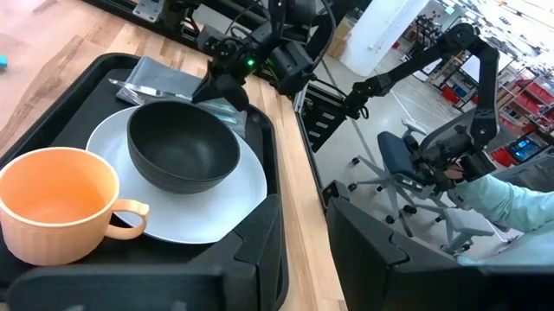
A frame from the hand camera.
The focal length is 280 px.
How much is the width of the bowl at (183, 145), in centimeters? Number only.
14.8
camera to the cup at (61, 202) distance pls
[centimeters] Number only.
30.7
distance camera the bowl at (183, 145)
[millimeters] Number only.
443
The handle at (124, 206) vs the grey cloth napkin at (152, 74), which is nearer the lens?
handle
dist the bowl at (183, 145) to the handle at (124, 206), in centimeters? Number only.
17.4
